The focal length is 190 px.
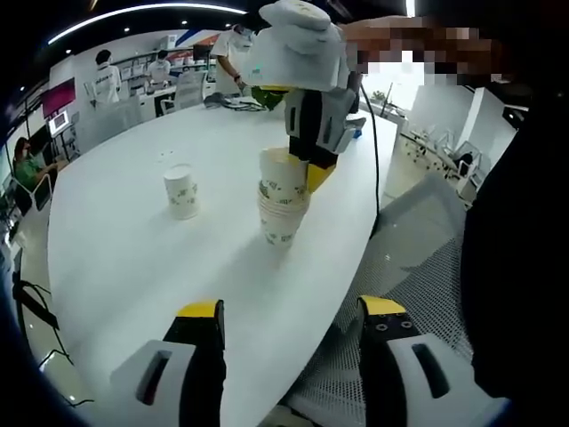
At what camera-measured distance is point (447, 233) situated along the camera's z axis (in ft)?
0.747

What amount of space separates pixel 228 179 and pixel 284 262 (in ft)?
0.817

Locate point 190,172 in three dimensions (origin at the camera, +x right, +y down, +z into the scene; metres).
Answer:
(-0.170, -0.070, 0.288)

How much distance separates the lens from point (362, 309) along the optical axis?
0.291 ft

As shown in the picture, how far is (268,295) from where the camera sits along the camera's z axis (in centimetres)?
24.0

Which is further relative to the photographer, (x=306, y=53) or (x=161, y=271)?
(x=161, y=271)

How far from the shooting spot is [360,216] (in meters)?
0.390

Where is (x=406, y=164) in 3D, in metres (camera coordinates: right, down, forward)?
(2.175, -0.894, 2.900)

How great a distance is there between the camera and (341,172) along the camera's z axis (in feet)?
1.714

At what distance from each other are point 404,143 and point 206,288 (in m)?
5.163

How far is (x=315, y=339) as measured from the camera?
20.1 centimetres

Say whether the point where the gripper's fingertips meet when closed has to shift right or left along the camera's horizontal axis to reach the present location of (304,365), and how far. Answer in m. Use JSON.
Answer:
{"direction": "right", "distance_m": 0.022}

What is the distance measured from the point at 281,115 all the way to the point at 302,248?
0.781 m

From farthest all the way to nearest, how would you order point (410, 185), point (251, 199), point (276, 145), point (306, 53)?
point (410, 185)
point (276, 145)
point (251, 199)
point (306, 53)

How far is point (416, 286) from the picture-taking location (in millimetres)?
208

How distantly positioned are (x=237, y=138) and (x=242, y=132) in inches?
2.37

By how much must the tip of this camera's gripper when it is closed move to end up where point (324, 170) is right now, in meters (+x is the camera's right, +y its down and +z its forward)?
(0.040, -0.095, 0.071)

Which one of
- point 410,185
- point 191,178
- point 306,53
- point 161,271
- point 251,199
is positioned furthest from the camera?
point 410,185

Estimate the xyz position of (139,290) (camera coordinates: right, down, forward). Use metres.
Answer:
(-0.226, 0.117, 0.197)

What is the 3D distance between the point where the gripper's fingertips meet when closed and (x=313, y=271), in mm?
165

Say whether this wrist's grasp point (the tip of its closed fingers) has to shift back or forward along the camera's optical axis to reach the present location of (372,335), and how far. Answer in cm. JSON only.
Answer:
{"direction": "back", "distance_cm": 6.1}

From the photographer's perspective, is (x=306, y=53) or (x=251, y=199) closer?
(x=306, y=53)

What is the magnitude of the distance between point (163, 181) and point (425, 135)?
501.8 centimetres

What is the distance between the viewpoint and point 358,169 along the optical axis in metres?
0.557

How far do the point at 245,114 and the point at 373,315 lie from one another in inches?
39.31

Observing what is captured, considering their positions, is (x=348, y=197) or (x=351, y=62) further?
(x=348, y=197)

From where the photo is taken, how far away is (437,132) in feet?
9.857
